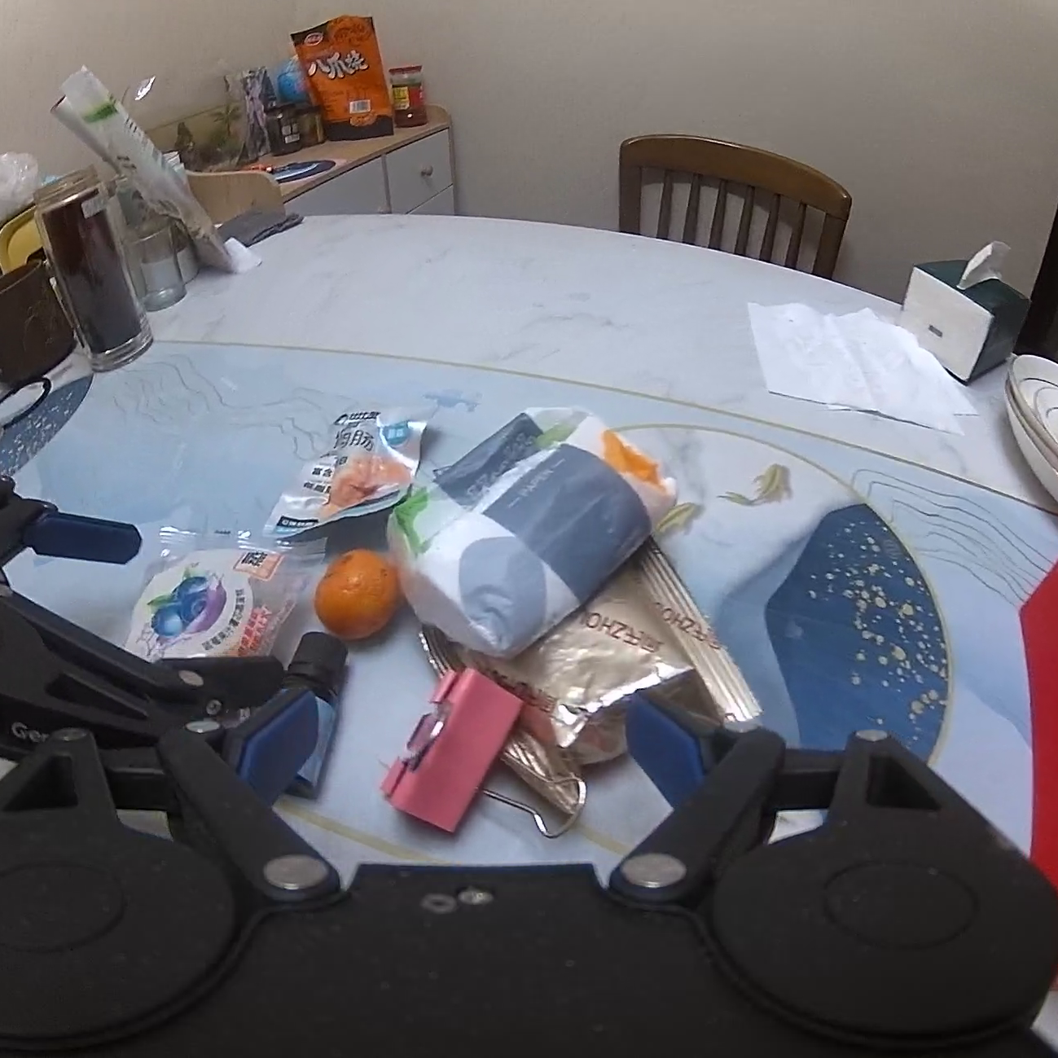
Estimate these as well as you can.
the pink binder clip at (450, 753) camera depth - 18cm.
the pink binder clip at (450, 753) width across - 3cm.
